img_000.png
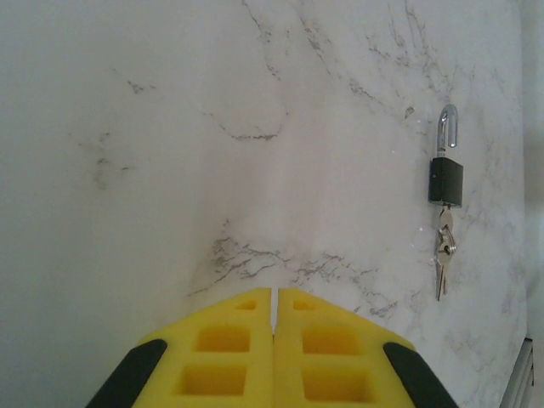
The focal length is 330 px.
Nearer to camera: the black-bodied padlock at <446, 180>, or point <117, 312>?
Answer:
The nearer one is point <117, 312>.
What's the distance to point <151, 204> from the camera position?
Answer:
0.080 meters, roughly.
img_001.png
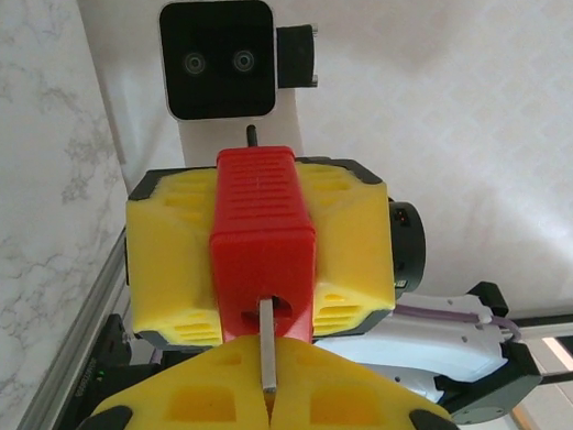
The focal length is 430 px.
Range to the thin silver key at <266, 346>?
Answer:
Depth: 0.077 meters.
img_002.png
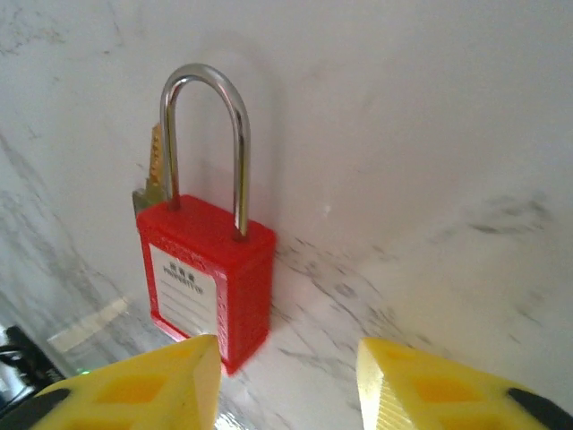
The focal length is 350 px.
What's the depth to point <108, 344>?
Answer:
About 0.222 meters from the camera.
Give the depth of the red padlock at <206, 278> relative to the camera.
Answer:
Around 0.095 meters.
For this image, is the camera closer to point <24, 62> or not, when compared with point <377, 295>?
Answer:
no
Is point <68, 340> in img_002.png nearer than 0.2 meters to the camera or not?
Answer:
no
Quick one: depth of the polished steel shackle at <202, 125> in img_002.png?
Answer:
It's 0.103 meters away.
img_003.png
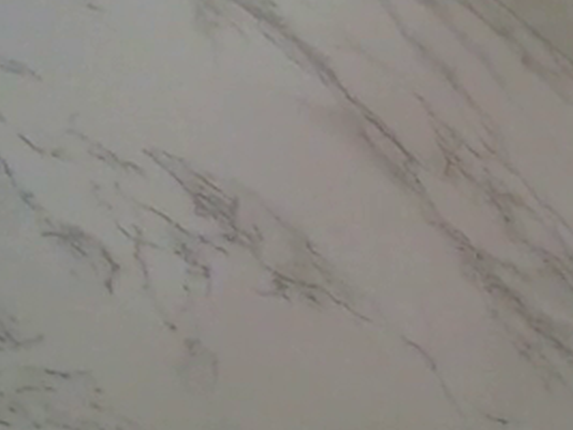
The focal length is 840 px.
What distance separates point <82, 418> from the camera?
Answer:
Roughly 0.222 meters.
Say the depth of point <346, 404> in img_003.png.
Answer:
Depth: 0.279 meters.
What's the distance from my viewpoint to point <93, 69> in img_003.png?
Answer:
Estimated at 0.301 meters.
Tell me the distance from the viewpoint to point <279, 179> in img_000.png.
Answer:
Approximately 0.112 meters.
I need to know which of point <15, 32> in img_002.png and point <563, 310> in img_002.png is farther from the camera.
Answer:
Point <15, 32> in img_002.png is the farther one.
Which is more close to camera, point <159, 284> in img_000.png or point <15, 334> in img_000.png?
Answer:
Point <15, 334> in img_000.png is nearer.
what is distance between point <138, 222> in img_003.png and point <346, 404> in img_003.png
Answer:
About 0.091 meters, straight-line.
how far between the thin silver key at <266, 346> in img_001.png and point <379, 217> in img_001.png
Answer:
Straight line: 0.045 meters.
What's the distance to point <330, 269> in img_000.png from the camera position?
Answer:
Roughly 0.133 meters.
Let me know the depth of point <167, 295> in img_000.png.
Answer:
0.083 meters, roughly.
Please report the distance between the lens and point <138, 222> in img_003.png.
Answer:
About 0.271 meters from the camera.
